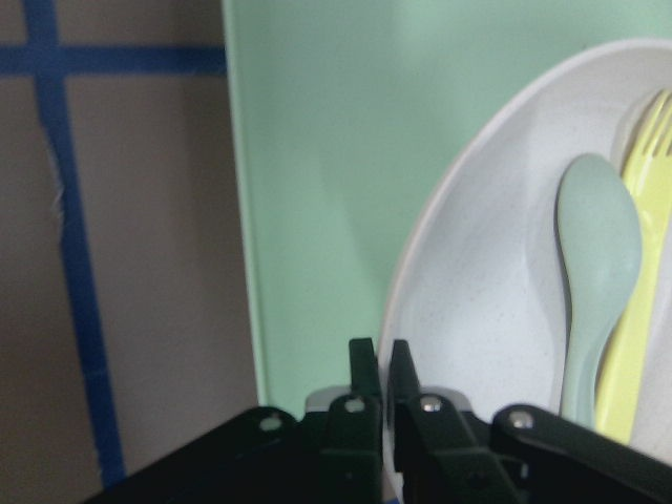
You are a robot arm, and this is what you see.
depth of pixel <554, 280>
(A) 218 mm
(B) 402 mm

(A) 218 mm

depth of pixel <139, 456>
(A) 111 mm
(B) 212 mm
(C) 767 mm
(D) 403 mm

(B) 212 mm

depth of pixel <449, 46>
(A) 57 mm
(B) 32 mm
(C) 188 mm
(D) 104 mm

(C) 188 mm

